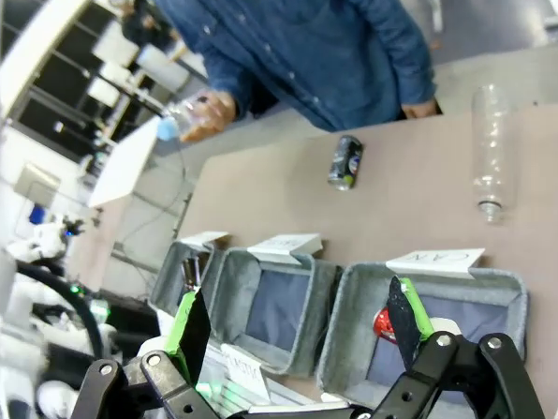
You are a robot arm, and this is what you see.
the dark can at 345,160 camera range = 0.72m
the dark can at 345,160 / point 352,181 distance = 0.05m
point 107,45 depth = 4.21m
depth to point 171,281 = 1.01m
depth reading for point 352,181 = 0.72m
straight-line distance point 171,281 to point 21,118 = 6.08m
